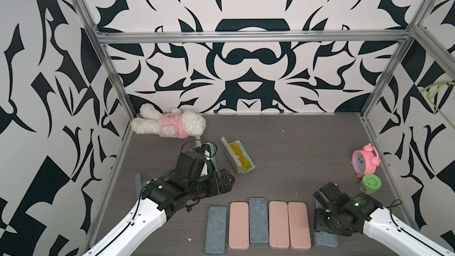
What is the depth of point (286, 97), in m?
1.210
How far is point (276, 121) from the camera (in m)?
1.243
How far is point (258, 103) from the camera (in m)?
1.226
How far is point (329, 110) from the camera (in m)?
1.268
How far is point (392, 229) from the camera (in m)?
0.509
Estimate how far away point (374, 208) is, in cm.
55.6
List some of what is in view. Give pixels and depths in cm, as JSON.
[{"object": "mint case with white sunglasses", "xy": [258, 207], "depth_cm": 88.8}, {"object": "pink case with red glasses", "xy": [238, 211], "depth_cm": 87.7}, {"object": "white plush toy pink outfit", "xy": [184, 124], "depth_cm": 107.1}]
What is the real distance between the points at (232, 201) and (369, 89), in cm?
83.1
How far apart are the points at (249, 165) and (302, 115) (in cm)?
40.5
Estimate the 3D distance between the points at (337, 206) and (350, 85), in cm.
72.7
